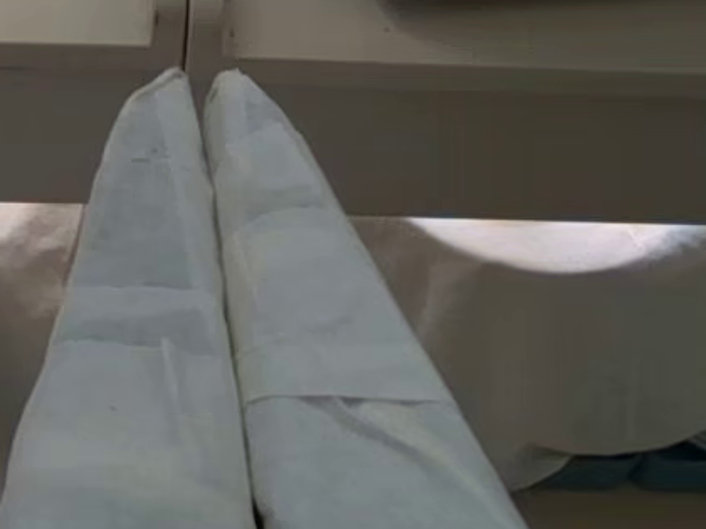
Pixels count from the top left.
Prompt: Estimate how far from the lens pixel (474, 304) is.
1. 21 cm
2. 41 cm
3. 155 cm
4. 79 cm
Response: 4. 79 cm

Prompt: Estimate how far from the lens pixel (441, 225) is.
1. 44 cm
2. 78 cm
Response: 2. 78 cm

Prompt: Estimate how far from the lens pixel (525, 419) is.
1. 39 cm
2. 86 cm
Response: 2. 86 cm

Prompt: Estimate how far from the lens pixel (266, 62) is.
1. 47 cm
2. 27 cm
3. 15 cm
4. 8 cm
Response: 1. 47 cm

